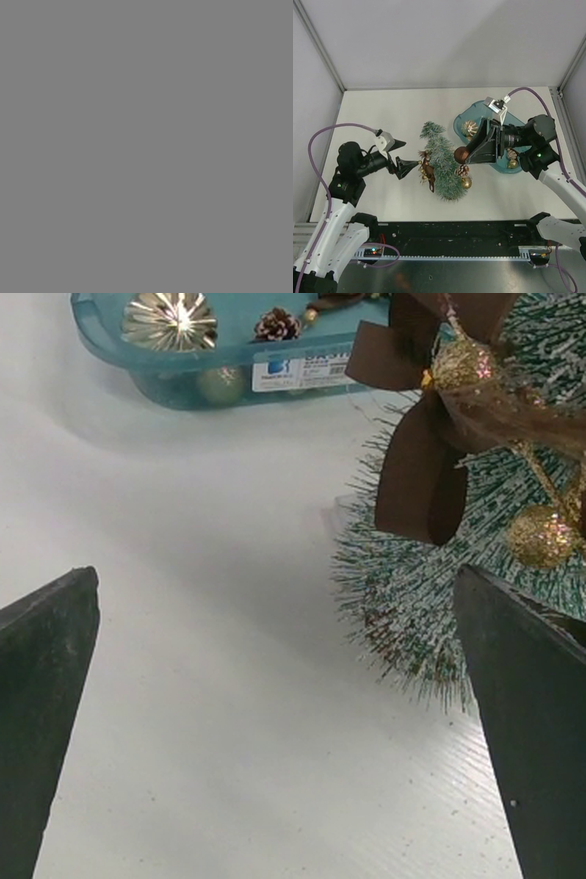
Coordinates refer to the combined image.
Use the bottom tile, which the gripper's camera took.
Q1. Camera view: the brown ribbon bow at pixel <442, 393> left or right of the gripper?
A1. right

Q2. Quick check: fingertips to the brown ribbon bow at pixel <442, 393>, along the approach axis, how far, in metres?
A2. about 0.029 metres

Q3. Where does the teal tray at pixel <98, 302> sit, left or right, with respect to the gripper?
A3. left

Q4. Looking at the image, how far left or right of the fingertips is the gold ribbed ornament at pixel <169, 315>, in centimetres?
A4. left by 8.3 centimetres

